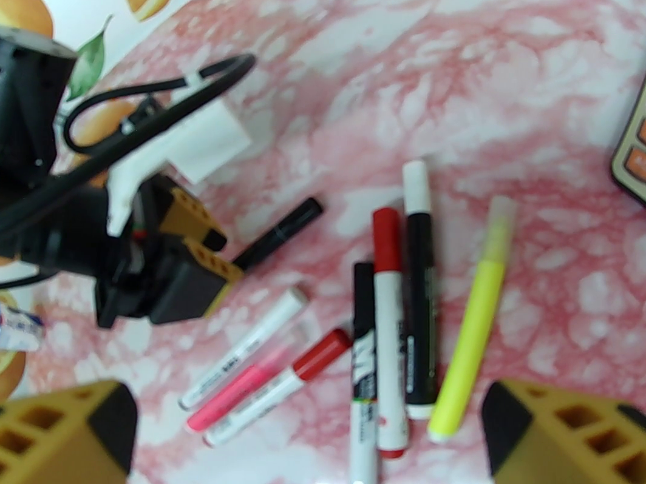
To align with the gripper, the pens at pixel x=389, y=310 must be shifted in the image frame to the left.
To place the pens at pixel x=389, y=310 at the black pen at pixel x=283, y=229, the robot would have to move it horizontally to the left in the image.
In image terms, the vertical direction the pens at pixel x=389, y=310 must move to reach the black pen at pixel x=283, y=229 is up.
